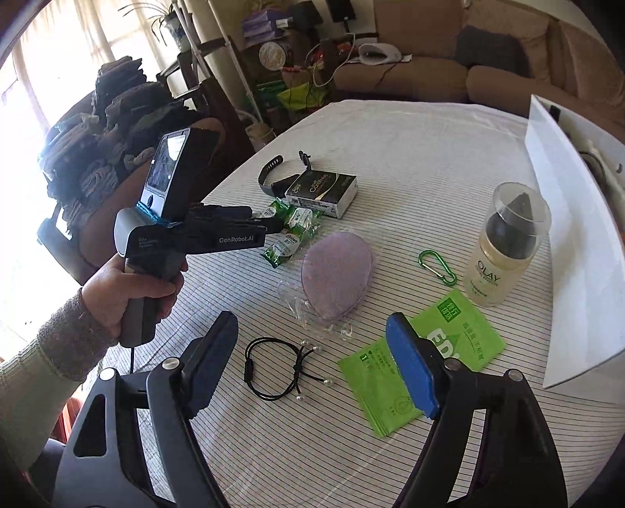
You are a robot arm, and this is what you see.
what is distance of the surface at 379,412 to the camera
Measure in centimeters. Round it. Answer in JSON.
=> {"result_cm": 14}
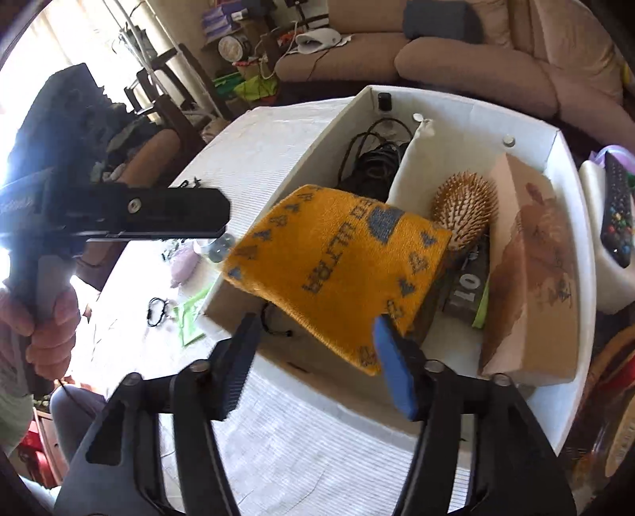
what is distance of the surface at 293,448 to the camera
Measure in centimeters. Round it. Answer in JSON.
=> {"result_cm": 20}
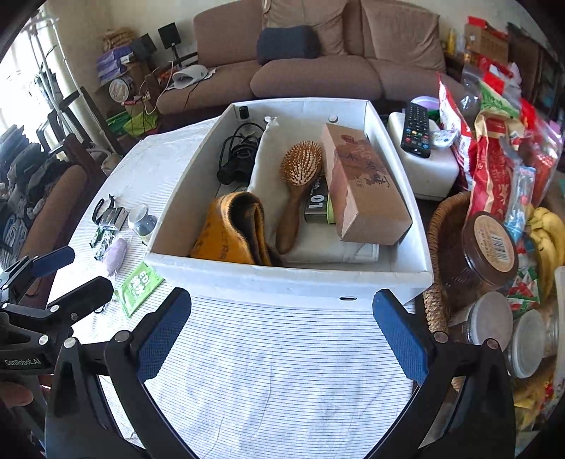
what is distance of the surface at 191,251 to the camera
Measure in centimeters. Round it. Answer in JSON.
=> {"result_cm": 31}
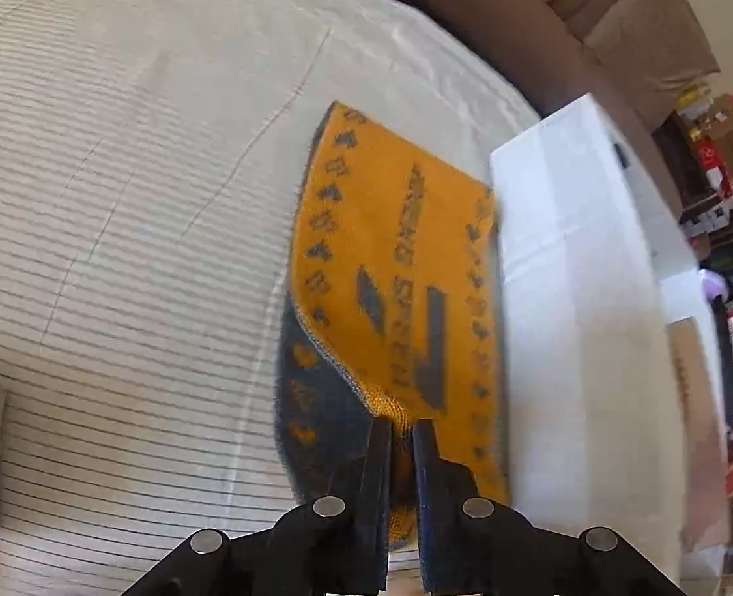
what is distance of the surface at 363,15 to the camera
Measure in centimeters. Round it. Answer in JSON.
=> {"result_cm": 27}
